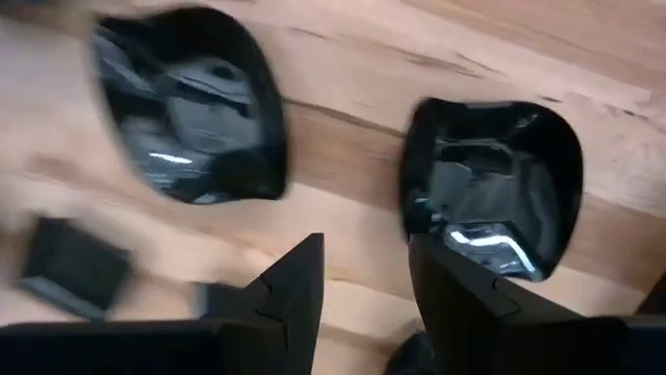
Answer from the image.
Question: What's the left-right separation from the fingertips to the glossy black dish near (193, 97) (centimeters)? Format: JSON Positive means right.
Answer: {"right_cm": -8.1}

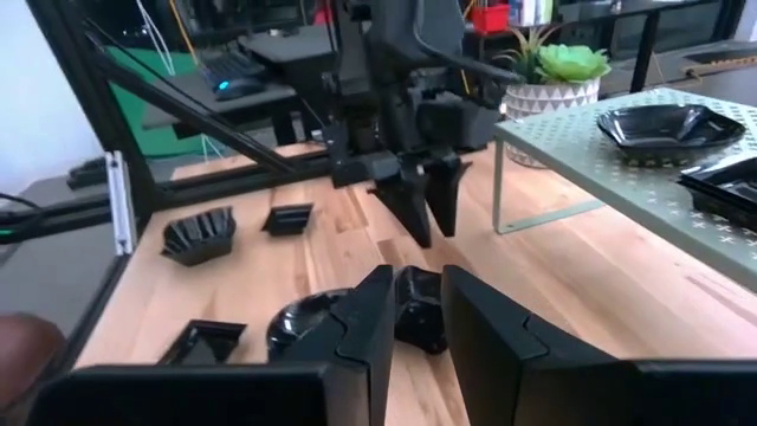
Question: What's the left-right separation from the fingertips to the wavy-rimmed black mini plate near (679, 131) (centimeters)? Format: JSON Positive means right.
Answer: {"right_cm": 21.7}

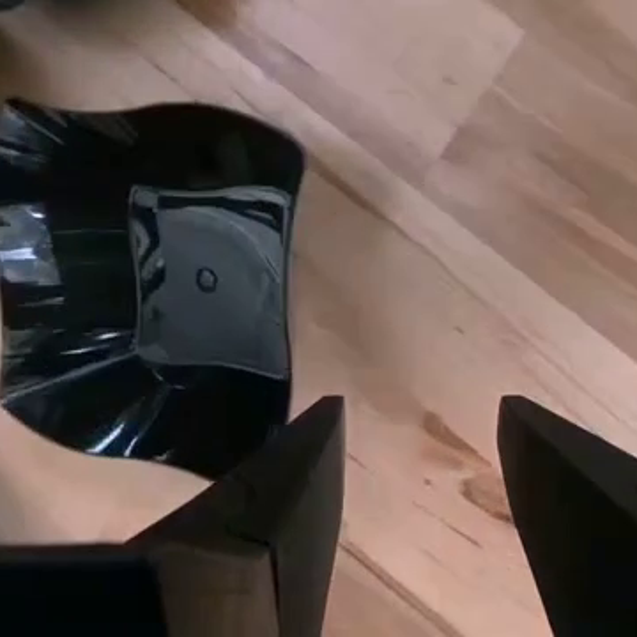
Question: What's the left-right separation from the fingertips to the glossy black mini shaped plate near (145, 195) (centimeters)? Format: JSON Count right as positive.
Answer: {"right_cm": -7.3}

